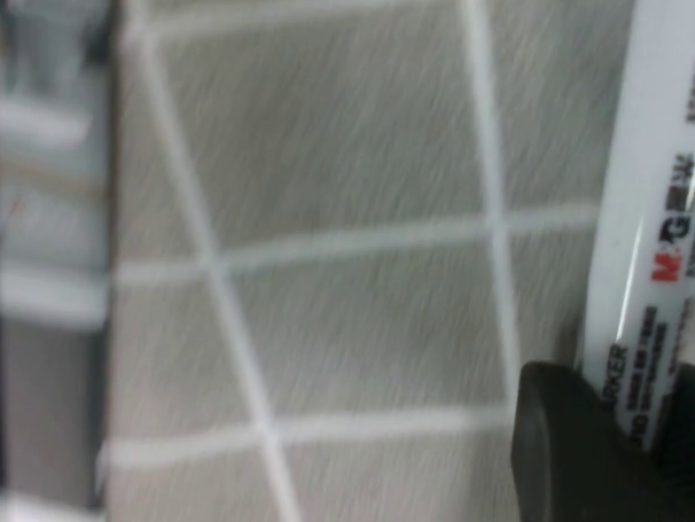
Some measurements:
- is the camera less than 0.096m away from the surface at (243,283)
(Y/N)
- N
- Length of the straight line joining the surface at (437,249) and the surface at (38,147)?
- 0.071m
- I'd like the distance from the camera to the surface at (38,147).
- 0.121m
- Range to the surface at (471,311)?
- 0.128m
